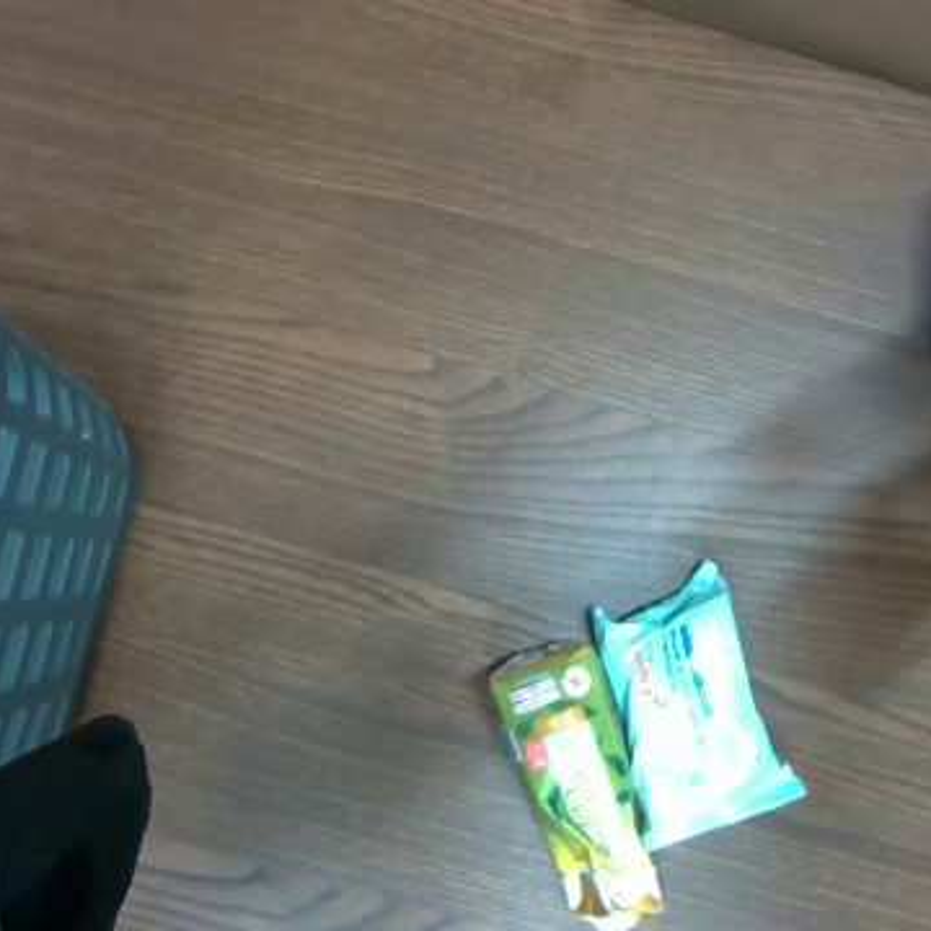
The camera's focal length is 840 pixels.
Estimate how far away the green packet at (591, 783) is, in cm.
41.1
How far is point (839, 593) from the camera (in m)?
0.476
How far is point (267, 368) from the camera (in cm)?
46.9
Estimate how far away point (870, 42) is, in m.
0.505
